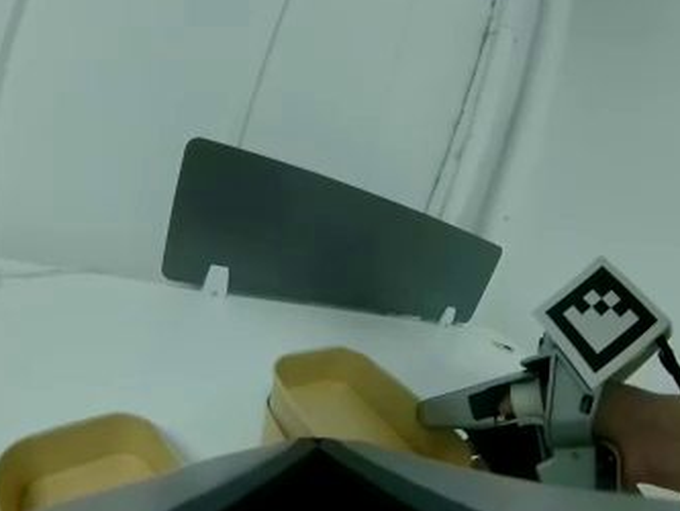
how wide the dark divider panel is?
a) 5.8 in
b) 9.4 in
b
